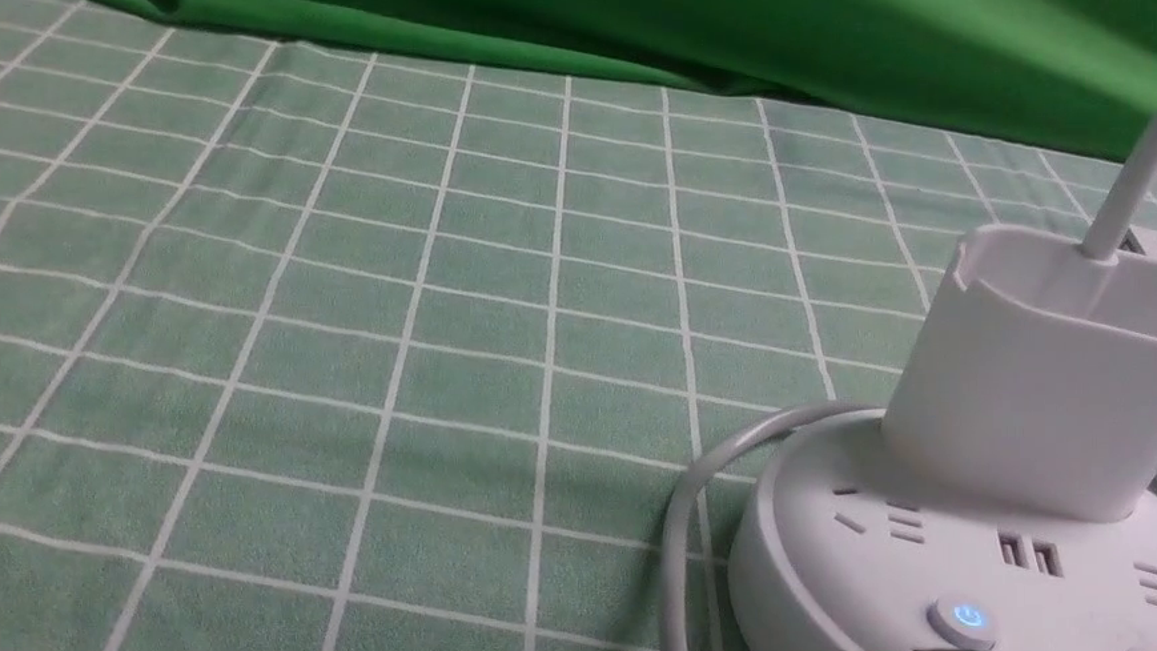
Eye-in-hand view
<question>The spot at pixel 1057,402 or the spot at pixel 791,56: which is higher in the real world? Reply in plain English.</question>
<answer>The one that's higher is the spot at pixel 1057,402.</answer>
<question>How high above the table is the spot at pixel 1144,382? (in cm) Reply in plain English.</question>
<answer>Measured up from the table, the spot at pixel 1144,382 is at 7.6 centimetres.</answer>
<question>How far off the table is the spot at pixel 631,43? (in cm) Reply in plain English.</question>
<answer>Relative to the table, the height of the spot at pixel 631,43 is 1.8 centimetres.</answer>
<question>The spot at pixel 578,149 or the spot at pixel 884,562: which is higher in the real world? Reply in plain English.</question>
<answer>Of the spot at pixel 578,149 and the spot at pixel 884,562, the spot at pixel 884,562 is higher.</answer>
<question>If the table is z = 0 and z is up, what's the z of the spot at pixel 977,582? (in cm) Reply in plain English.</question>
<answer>Relative to the table, the height of the spot at pixel 977,582 is 3.2 centimetres.</answer>
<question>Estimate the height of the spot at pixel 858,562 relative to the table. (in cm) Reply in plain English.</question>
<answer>The spot at pixel 858,562 is 3.2 centimetres above the table.</answer>
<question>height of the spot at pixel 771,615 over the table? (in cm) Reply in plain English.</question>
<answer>Relative to the table, the height of the spot at pixel 771,615 is 1.6 centimetres.</answer>
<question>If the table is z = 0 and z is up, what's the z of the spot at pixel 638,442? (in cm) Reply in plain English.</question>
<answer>The spot at pixel 638,442 is 0.0 centimetres above the table.</answer>
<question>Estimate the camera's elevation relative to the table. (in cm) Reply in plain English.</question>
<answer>The lens's height over the table is 21.8 centimetres.</answer>
